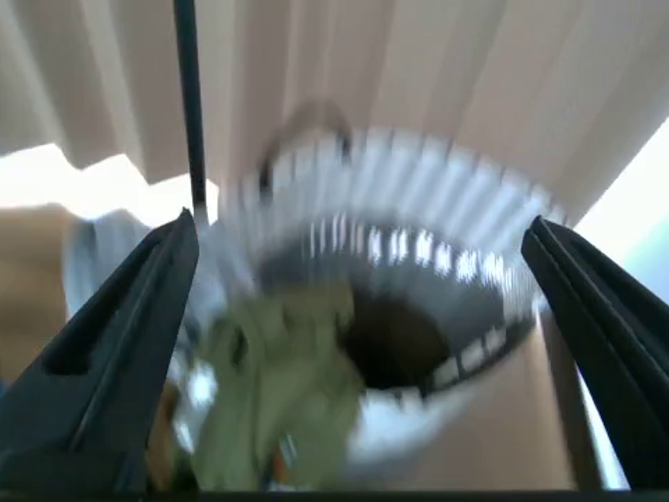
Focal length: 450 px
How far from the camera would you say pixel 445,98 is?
The camera is 34.2 inches from pixel 445,98.
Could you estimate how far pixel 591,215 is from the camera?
Depth: 34.1 inches.
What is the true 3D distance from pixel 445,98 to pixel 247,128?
approx 15.6 inches
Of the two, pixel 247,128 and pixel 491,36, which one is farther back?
The more distant is pixel 247,128.
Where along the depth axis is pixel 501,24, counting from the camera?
It's 29.9 inches away.
